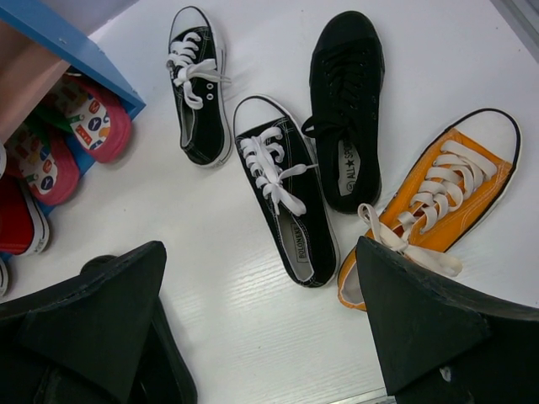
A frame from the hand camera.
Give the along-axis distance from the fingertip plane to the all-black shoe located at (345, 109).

It's 20.6 cm.

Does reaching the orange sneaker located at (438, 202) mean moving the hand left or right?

Right, that's it.

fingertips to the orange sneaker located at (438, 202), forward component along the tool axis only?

About 11.3 cm, forward only.

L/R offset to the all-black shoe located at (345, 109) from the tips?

8.1 cm right or so.

